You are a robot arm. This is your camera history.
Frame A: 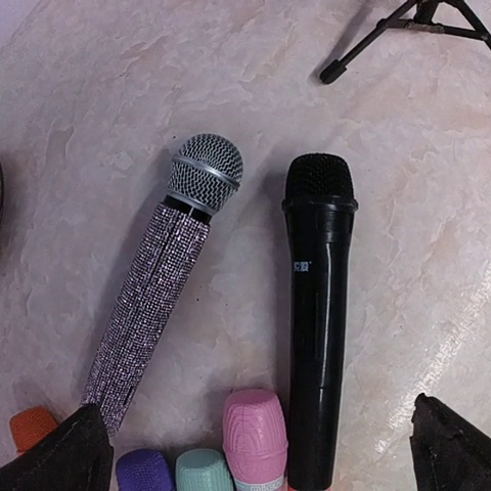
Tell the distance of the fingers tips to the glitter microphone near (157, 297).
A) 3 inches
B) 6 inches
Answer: B)
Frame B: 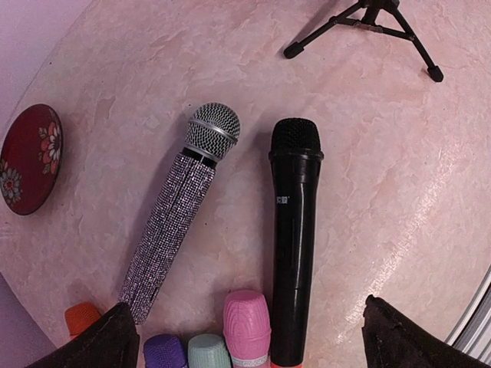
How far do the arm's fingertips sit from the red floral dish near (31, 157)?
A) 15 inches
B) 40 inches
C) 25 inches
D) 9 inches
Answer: A)
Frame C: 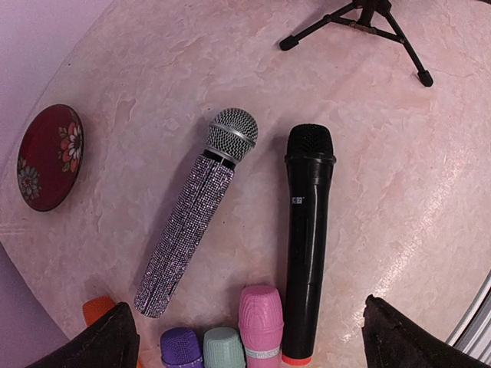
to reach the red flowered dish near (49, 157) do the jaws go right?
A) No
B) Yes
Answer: A)
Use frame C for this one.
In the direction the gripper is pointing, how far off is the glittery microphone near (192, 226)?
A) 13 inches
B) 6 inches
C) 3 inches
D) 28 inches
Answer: B)
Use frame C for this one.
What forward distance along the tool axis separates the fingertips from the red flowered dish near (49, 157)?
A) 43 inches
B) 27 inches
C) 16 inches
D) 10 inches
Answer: D)
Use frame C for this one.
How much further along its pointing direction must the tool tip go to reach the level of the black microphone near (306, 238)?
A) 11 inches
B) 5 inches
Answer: B)
